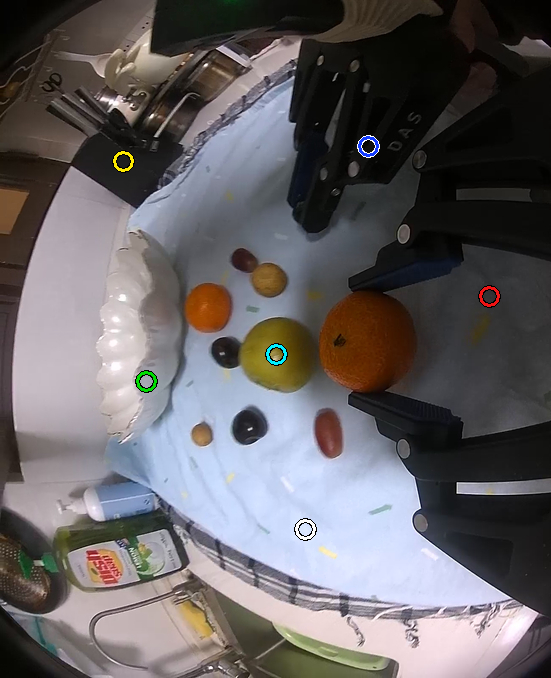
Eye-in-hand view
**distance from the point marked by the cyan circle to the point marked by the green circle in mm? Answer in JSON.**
{"value_mm": 152}

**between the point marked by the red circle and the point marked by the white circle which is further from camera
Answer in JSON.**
{"value": "point marked by the white circle"}

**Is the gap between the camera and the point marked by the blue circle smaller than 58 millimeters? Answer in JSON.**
{"value": false}

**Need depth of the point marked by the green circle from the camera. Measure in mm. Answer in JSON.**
{"value_mm": 220}

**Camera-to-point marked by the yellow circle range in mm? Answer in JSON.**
{"value_mm": 337}

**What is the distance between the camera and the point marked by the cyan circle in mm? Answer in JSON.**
{"value_mm": 145}

